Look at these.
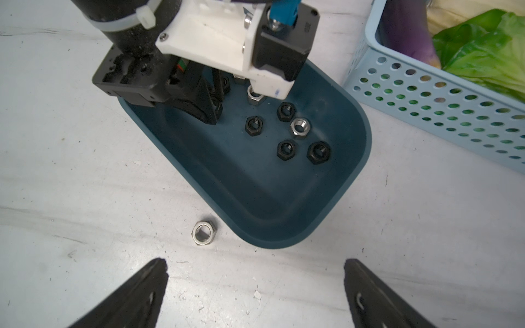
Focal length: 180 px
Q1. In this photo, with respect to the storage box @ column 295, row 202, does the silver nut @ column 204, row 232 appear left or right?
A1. left

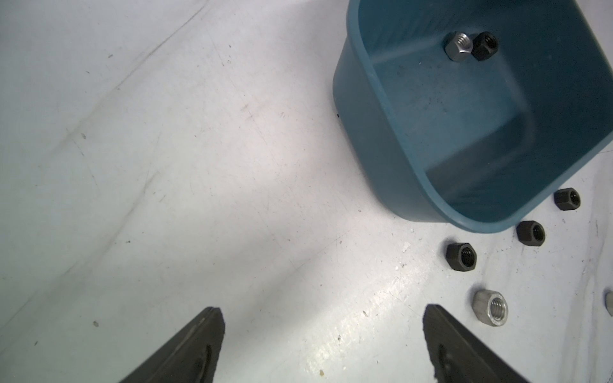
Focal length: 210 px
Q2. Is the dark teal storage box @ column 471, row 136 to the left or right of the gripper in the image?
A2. right

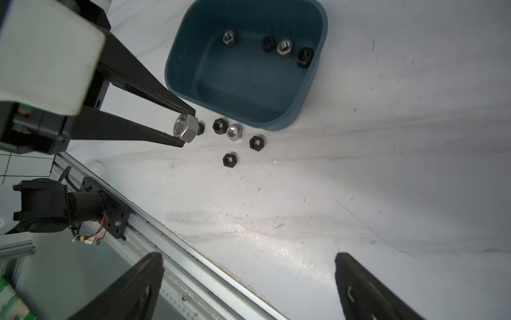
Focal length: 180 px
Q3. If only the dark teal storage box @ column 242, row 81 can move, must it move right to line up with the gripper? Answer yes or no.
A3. yes

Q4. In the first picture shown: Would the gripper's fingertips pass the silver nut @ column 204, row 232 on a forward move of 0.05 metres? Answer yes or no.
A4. no

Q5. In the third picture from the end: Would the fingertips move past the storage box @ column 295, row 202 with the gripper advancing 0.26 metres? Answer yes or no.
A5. yes

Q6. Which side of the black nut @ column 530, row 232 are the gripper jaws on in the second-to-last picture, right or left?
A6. left

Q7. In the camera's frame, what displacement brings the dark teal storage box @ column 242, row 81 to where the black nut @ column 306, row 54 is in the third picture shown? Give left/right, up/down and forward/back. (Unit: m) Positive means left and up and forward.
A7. -0.097, 0.019, -0.048

